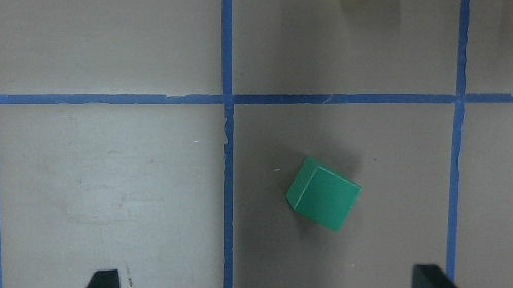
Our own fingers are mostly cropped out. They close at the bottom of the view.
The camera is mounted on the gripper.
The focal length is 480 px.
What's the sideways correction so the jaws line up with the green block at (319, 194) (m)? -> Right by 0.074 meters
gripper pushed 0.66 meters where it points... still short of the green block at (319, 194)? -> No
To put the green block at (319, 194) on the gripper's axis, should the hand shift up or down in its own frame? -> Down
